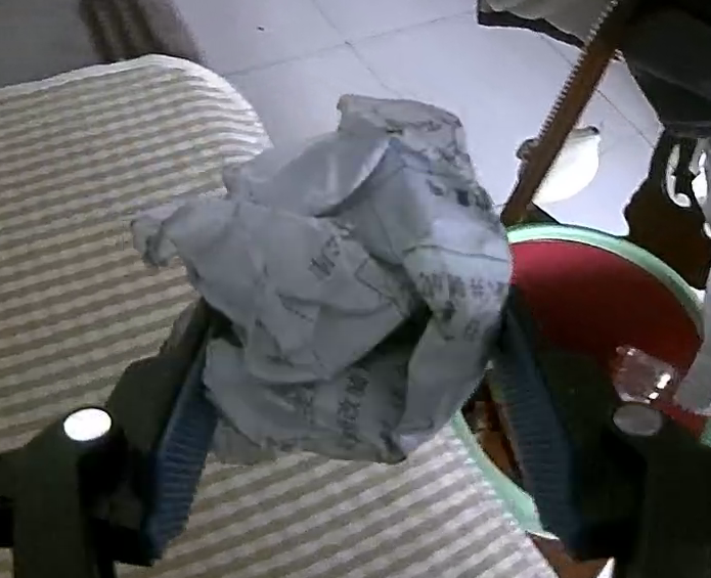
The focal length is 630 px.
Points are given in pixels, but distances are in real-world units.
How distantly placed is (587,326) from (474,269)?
476 millimetres

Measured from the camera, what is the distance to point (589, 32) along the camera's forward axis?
1.850ft

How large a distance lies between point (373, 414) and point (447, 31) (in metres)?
1.704

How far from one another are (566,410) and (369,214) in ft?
0.141

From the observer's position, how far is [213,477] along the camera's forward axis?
0.270m

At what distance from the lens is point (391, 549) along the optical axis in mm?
266

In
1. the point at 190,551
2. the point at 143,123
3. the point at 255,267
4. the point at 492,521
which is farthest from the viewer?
the point at 143,123

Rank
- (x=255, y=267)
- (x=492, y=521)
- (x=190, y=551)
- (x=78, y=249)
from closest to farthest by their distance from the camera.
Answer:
1. (x=255, y=267)
2. (x=190, y=551)
3. (x=492, y=521)
4. (x=78, y=249)

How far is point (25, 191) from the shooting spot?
320 mm

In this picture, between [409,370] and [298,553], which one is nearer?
[409,370]

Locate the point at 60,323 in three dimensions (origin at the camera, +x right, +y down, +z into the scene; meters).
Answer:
(-0.145, 0.023, 0.290)

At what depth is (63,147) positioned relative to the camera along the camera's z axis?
338 millimetres

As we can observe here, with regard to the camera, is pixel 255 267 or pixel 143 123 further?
pixel 143 123

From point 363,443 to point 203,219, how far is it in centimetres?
4.4

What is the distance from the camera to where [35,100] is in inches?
13.80

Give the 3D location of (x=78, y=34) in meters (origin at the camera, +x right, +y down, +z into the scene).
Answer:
(-0.199, -0.170, 0.386)

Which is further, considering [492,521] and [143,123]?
[143,123]

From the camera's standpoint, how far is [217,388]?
0.098 m

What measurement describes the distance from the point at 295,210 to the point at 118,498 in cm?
5.2

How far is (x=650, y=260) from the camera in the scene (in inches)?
18.30

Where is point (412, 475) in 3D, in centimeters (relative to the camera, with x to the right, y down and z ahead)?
(2.6, 8.8, 28.5)

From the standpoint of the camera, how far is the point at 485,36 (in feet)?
5.369

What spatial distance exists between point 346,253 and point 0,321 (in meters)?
0.260
